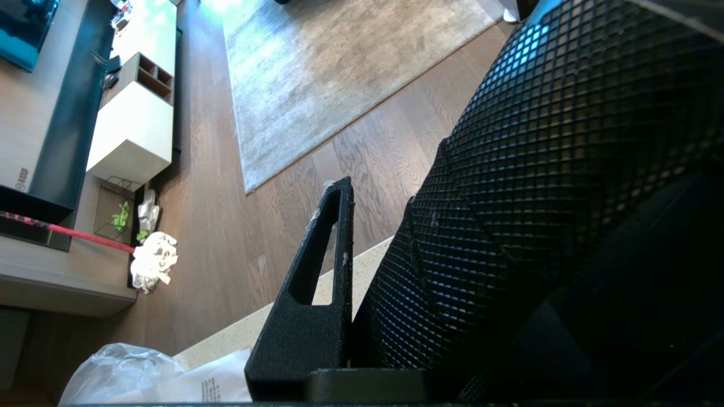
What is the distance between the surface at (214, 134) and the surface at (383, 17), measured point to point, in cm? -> 137.5
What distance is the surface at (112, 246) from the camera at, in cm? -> 230.3
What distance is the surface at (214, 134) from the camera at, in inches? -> 100.6
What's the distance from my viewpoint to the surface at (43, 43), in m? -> 2.651
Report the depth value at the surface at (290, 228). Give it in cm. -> 182.7
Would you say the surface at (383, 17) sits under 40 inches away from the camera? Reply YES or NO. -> NO
